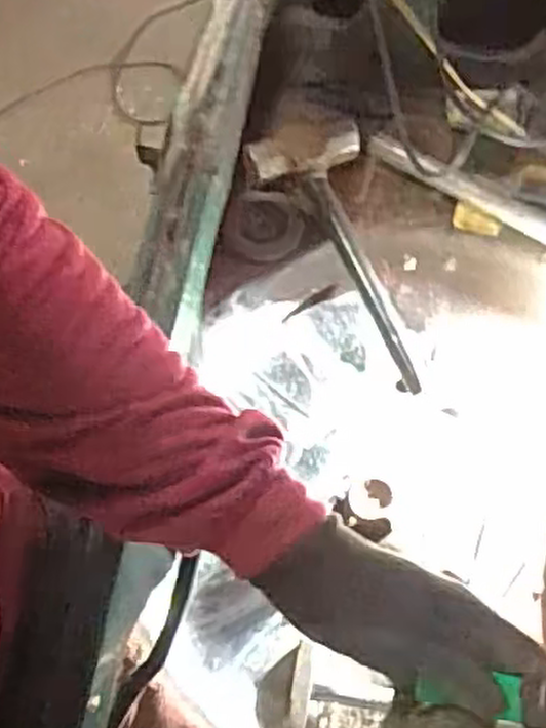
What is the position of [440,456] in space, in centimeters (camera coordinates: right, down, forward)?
(21.7, 12.6, 101.6)

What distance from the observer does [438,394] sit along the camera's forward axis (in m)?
1.026

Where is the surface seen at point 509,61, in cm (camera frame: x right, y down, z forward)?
(28.5, -35.2, 101.8)

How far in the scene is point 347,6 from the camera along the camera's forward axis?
999 millimetres

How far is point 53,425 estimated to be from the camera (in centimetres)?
40.2

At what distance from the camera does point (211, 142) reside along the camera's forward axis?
69.2 cm

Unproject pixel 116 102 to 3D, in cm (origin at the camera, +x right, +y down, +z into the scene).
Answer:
(-41.8, -67.9, 228.3)

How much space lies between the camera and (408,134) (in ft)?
3.438

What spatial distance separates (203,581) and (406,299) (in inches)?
17.37

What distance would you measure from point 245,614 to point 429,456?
0.332 metres

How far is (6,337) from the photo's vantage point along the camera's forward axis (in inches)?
15.50

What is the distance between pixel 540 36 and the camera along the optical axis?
39.26 inches

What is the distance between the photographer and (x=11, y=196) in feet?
1.326

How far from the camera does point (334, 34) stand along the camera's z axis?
3.399 feet
